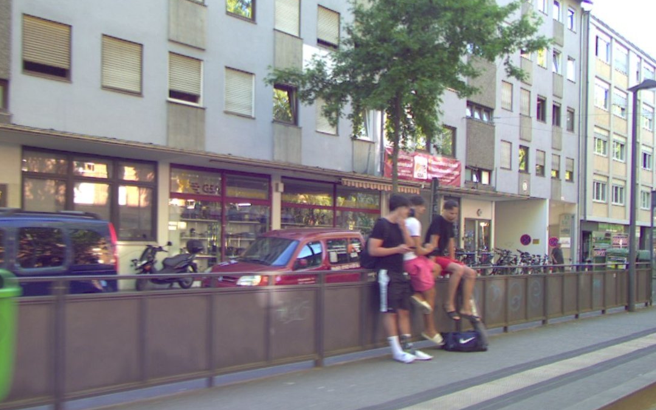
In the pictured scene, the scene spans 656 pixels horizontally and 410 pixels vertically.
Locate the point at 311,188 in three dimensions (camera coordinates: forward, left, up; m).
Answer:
(24.60, 0.72, 0.61)

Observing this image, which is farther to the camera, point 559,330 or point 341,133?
point 341,133

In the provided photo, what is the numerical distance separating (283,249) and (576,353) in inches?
290

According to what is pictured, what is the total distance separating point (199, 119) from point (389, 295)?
11060 millimetres

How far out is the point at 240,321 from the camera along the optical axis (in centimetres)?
527

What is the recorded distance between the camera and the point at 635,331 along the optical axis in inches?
366

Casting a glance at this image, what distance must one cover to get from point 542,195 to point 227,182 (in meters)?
20.2

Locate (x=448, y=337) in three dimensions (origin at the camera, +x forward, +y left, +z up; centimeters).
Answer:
(754, -141, -154)

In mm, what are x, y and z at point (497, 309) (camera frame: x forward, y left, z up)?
(9110, -2363, -1454)

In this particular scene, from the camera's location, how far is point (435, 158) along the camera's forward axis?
23.3m

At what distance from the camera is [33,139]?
1234cm

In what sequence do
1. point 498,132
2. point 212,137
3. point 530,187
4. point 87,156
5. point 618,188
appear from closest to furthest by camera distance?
1. point 87,156
2. point 212,137
3. point 498,132
4. point 530,187
5. point 618,188

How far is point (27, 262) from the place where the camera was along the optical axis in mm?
7785

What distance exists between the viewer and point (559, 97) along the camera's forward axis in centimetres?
3584

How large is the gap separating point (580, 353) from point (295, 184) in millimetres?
15912

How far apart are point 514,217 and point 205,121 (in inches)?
934

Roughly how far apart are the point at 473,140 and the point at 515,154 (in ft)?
14.2

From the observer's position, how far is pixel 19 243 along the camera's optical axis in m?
7.72

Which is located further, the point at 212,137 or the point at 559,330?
the point at 212,137

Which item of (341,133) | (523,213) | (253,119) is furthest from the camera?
(523,213)

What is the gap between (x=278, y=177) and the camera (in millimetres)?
18853

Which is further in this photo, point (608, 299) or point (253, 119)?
point (253, 119)

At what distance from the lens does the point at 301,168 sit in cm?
1782
